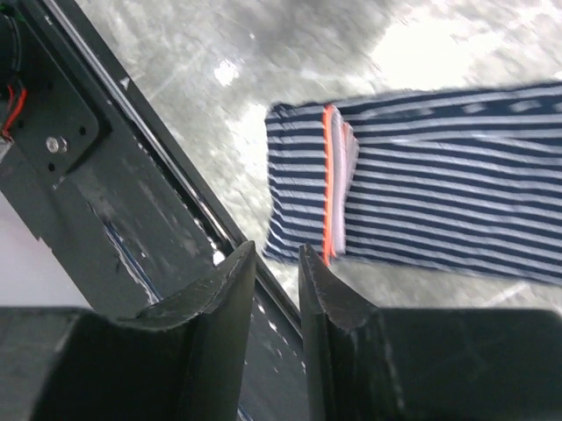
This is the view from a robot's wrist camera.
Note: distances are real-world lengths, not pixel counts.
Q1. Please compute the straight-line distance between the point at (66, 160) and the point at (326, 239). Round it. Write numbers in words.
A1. Nineteen centimetres.

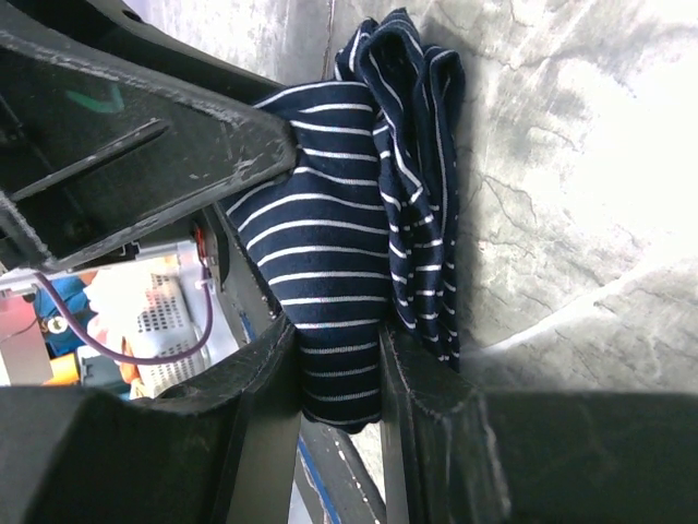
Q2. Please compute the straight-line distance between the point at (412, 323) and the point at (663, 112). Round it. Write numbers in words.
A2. Seven centimetres.

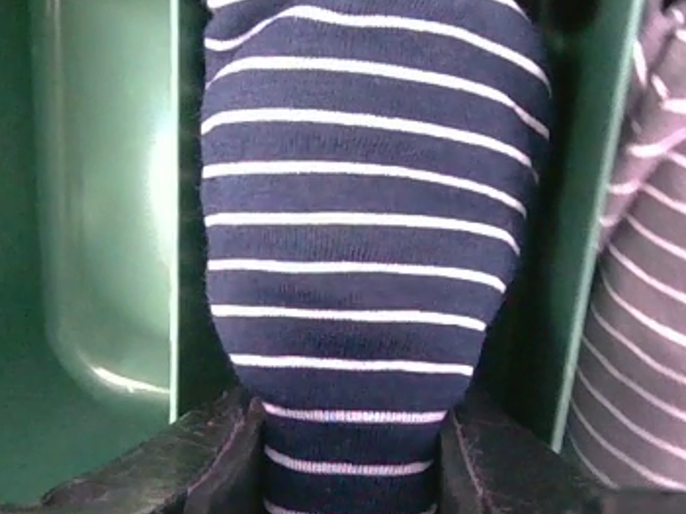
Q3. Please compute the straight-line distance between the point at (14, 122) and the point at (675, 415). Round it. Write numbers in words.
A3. Fourteen centimetres.

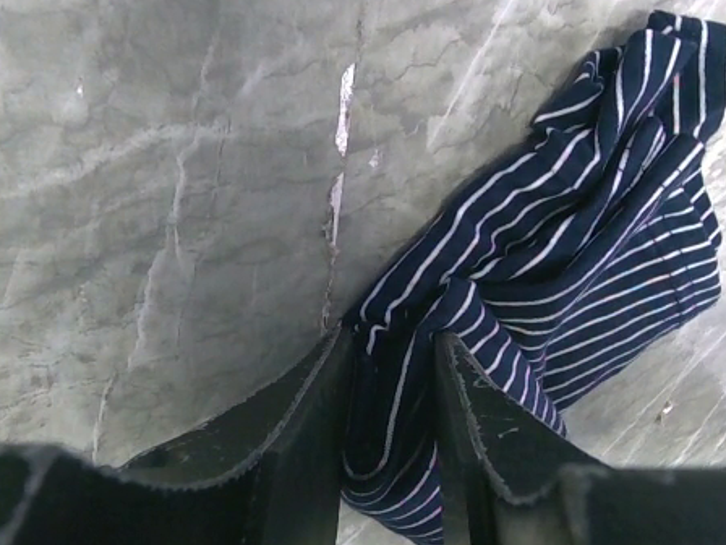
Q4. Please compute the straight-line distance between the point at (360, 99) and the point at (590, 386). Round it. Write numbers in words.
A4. Thirteen centimetres.

